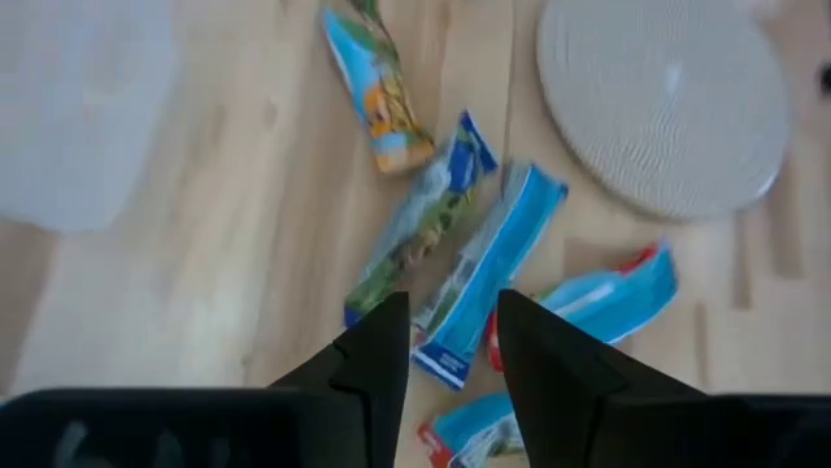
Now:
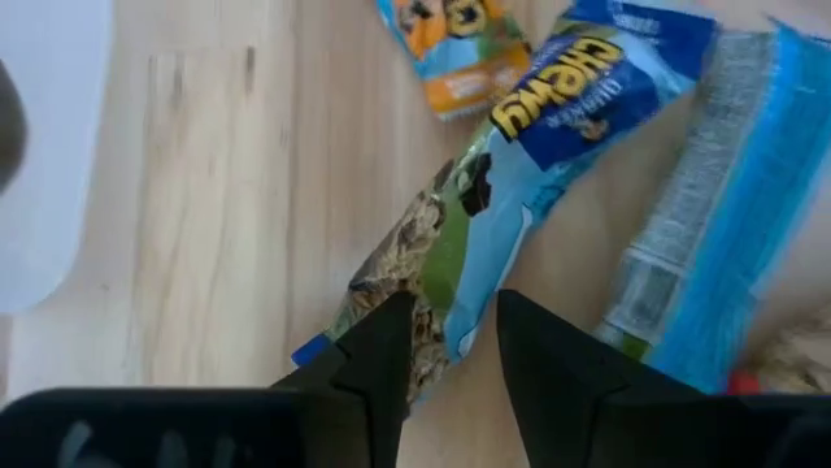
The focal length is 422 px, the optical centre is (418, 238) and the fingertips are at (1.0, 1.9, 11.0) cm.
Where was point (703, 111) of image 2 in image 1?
[497, 198]
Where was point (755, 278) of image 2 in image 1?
[511, 271]
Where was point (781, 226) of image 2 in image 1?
[524, 249]
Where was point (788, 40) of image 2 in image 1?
[531, 175]
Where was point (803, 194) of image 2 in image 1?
[535, 237]
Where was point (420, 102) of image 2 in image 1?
[372, 164]
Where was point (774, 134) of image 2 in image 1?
[523, 211]
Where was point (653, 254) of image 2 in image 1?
[469, 254]
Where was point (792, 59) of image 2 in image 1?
[534, 183]
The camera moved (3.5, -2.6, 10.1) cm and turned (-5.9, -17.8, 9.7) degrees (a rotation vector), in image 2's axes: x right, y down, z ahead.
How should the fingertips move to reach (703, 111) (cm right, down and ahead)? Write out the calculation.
In image 1: (497, 198)
Lens distortion: small
Without the rotation = (497, 198) rotated by (5.9, 17.8, -9.7) degrees = (635, 119)
Disparity in x = 635 - 703 = -68 px
Pixels from centre = 635 - 418 = 217 px
Depth = (focal length * move right - pixels from centre * move ahead) / disparity = (422 * 3.5 - 217 * 10.1) / (-68) = (1477 - 2191.7) / (-68) = -714.7 / (-68) = 10.5 cm
Right of the camera = (x - centre x) * depth / focal length = (703 - 418) * 10.5 / 422 = 7.1 cm
Down from the camera = (y - centre y) * depth / focal length = (111 - 238) * 10.5 / 422 = -3.2 cm
From the fingertips = (right, down, depth) - fingertips = (7.1, -3.2, 10.5) - (1.0, 1.9, 11.0) = (6.1, -5.1, -0.5) cm
Is that point where the fingertips would close? no
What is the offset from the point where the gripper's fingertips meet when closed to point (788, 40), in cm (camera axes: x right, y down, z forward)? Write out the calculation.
In image 1: (531, 175)
Lens distortion: small
Without the rotation = (531, 175) rotated by (5.9, 17.8, -9.7) degrees = (675, 83)
Disparity in x = 675 - 788 = -113 px
Pixels from centre = 675 - 418 = 257 px
Depth = (focal length * move right - pixels from centre * move ahead) / disparity = (422 * 3.5 - 257 * 10.1) / (-113) = (1477 - 2595.7) / (-113) = -1118.7 / (-113) = 9.9 cm
Right of the camera = (x - centre x) * depth / focal length = (788 - 418) * 9.9 / 422 = 8.7 cm
Down from the camera = (y - centre y) * depth / focal length = (40 - 238) * 9.9 / 422 = -4.6 cm
From the fingertips = (right, down, depth) - fingertips = (8.7, -4.6, 9.9) - (1.0, 1.9, 11.0) = (7.7, -6.5, -1.1) cm
Is that point where the fingertips would close? no
